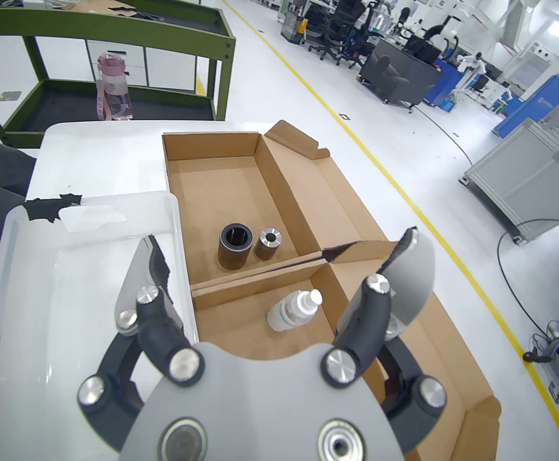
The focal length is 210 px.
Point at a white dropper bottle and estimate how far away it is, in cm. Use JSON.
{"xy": [291, 312], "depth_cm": 25.3}
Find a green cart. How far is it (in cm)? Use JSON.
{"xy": [118, 26], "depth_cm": 42.2}
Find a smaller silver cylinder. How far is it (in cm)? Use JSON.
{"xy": [267, 244], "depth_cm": 34.9}
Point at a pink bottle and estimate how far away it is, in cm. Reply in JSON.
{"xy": [110, 87], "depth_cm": 67.4}
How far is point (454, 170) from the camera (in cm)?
251.4
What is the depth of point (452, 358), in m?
0.368
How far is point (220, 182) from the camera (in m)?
0.460
